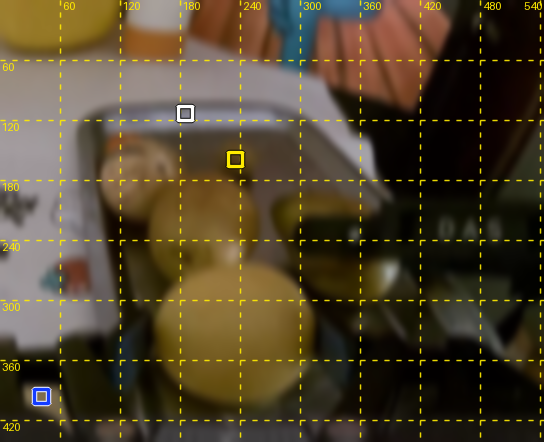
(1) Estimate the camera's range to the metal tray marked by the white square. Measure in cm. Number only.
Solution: 32.3
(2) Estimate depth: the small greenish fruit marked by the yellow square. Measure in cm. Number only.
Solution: 27.2
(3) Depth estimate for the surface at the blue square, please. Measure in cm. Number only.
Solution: 12.7
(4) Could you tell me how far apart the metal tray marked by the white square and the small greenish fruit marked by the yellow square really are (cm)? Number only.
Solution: 8.6
